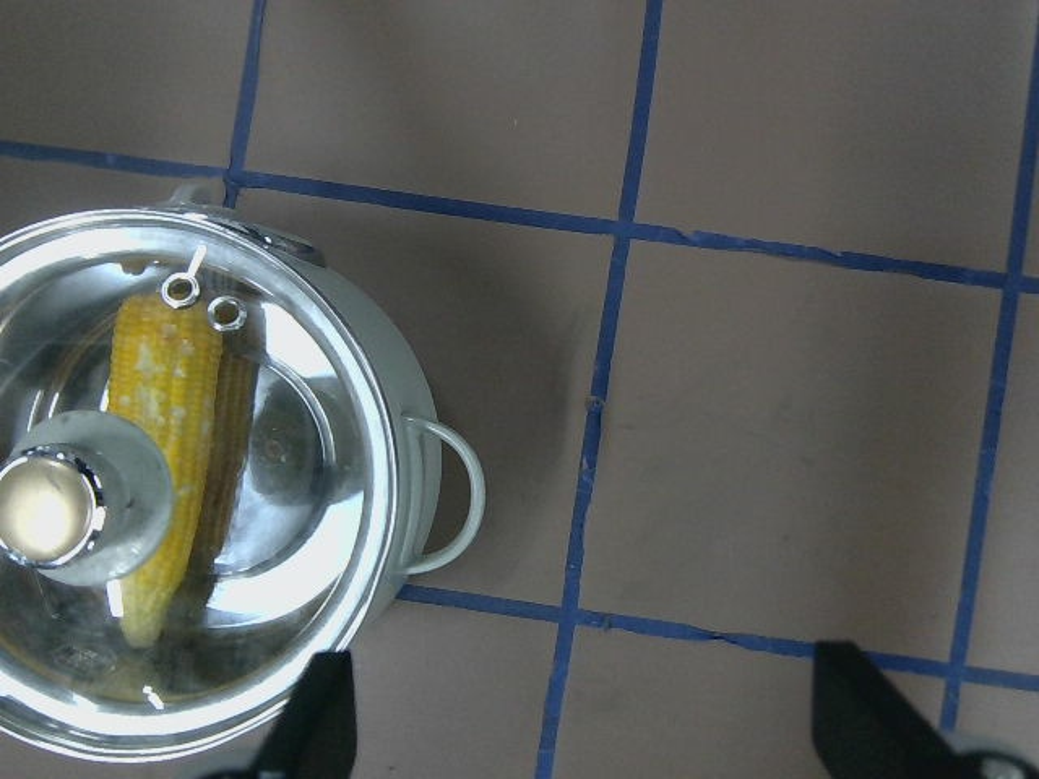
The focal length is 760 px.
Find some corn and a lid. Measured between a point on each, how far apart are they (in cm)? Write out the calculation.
Corn: at (168, 348), depth ≈ 37.4 cm
Lid: at (200, 477), depth ≈ 39.1 cm
Difference across the image ≈ 6.7 cm
Depth difference = 39.1 - 37.4 = 1.7 cm
Distance = √(difference across the image² + depth difference²) = √(6.7² + 1.7²) = 6.9 cm
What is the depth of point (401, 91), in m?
0.462
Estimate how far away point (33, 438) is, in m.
0.297
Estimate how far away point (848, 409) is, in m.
0.456
